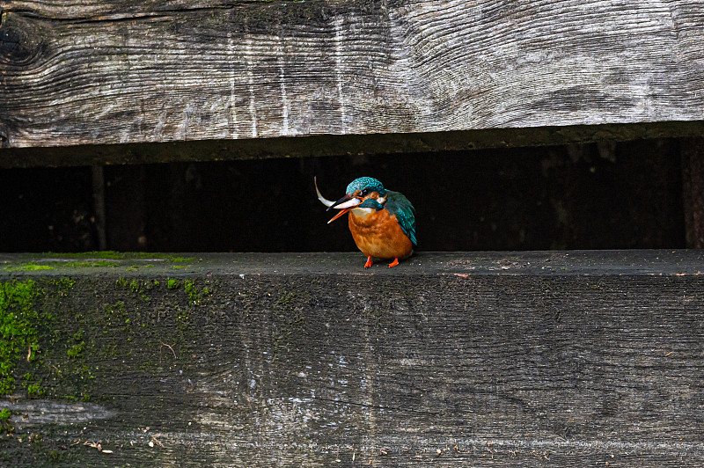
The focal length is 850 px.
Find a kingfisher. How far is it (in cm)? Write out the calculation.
Pixel: (377, 219)
Edges: (313, 179), (411, 253)
Apparent size = sqrt((411 - 313)**2 + (253 - 179)**2) = 123 px
True size ~ 13.0 cm
Depth = focal length * true size / apparent size = 850 * 13.0 / 123 = 89.8 cm
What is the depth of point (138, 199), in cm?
123.1
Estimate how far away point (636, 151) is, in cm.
116.6
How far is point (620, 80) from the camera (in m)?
0.768
